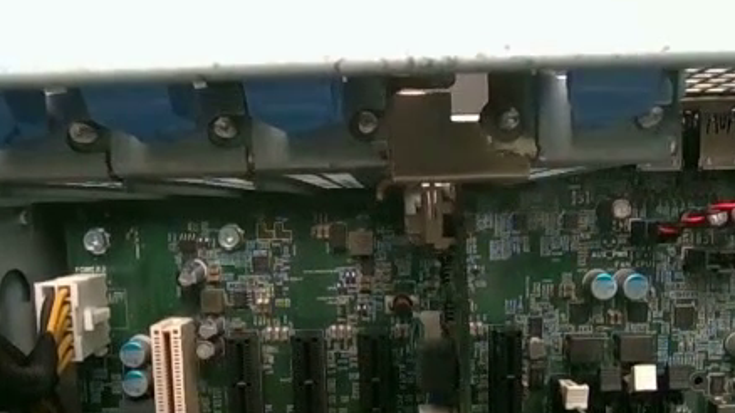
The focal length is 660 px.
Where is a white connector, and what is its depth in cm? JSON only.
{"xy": [88, 294], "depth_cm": 19.1}
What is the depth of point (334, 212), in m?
0.205
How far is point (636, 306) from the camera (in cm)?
20.8
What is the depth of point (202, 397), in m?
0.209
